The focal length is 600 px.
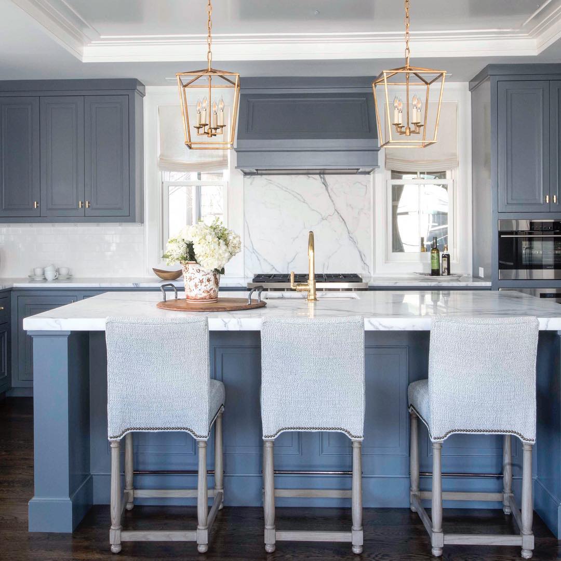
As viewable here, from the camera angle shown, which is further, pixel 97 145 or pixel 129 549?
pixel 97 145

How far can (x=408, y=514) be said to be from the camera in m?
2.76

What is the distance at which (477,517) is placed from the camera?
2.73m

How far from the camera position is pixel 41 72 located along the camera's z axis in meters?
4.78

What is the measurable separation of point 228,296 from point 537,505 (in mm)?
1807

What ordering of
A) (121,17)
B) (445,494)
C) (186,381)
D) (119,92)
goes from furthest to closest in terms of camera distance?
(119,92) > (121,17) > (445,494) > (186,381)

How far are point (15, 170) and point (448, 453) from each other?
411 centimetres

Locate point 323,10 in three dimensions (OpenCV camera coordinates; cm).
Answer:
(29, -180, 401)

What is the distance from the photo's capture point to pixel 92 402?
286 cm

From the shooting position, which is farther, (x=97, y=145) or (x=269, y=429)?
(x=97, y=145)

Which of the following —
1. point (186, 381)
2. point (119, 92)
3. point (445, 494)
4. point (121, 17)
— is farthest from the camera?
point (119, 92)

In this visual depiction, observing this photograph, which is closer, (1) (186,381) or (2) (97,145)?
(1) (186,381)

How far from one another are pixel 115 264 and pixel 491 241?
3.25 m

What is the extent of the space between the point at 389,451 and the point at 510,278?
2.39 m

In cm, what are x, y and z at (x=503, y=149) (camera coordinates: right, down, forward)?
(173, -102, 468)

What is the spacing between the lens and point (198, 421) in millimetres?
2318

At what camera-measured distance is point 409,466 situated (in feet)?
9.25

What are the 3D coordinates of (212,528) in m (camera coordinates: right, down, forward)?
(-0.30, 1.07, 2.61)

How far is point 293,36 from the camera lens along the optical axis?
4.43 meters

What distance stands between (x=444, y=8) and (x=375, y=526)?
10.7 feet

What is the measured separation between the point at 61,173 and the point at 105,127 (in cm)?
53

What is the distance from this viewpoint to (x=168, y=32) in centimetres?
438

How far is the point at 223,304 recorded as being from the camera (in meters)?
2.82
